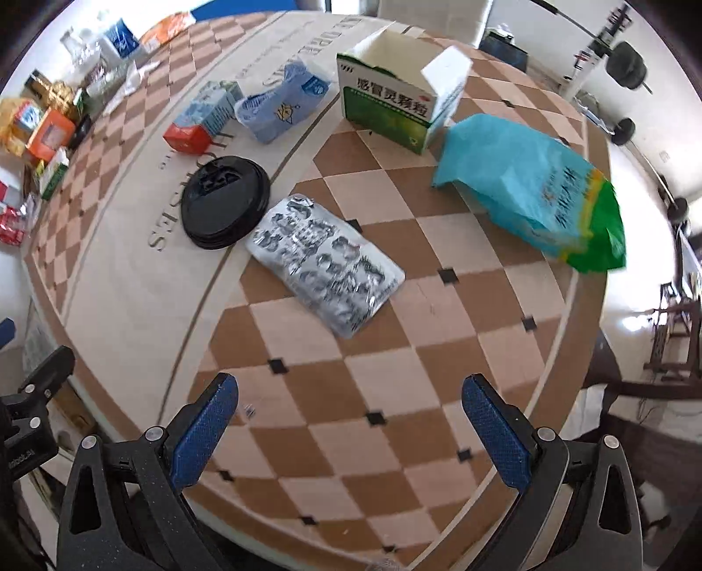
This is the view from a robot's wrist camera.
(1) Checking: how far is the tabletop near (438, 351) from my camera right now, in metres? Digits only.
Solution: 0.19
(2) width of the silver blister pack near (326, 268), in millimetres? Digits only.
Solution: 68
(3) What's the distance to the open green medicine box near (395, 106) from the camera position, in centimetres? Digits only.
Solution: 17
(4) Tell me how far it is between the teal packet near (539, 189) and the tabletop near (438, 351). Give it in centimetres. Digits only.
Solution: 15
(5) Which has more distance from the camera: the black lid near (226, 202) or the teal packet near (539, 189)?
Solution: black lid
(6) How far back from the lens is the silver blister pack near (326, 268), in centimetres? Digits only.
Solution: 20
